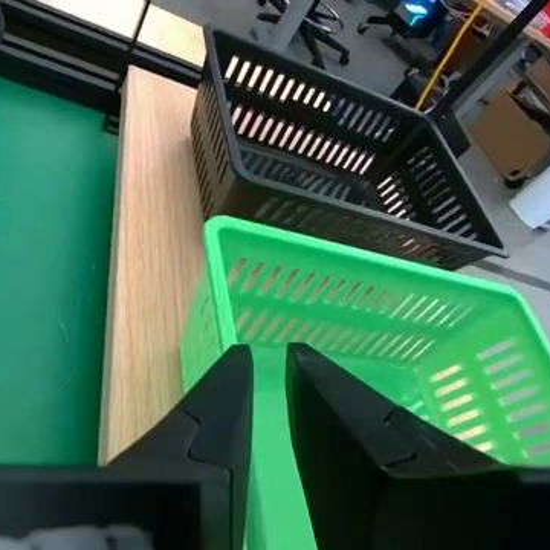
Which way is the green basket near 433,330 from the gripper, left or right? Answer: right
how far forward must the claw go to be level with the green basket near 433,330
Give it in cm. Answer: 10.2 cm
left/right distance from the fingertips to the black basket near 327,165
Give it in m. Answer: 0.057 m to the right
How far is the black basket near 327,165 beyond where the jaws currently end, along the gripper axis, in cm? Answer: 22.2 cm
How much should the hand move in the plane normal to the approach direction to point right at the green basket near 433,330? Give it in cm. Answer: 8.4 cm to the right and 4.3 cm down
